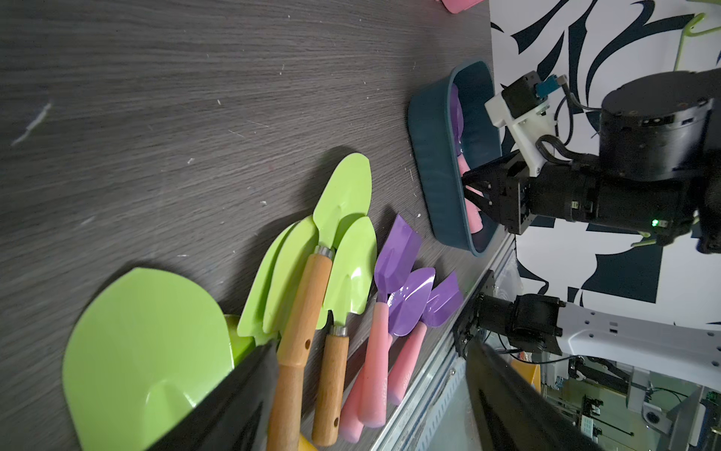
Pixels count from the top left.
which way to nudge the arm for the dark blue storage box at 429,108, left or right right
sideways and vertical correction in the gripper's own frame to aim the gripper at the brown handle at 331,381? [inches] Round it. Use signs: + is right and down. -1, 5
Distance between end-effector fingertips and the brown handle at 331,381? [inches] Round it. 6
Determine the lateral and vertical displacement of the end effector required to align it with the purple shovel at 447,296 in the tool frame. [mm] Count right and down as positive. 127, 195
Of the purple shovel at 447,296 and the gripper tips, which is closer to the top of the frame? the purple shovel at 447,296
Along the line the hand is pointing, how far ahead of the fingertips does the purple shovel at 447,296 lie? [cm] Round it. 24
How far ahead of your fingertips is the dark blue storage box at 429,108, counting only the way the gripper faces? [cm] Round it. 25
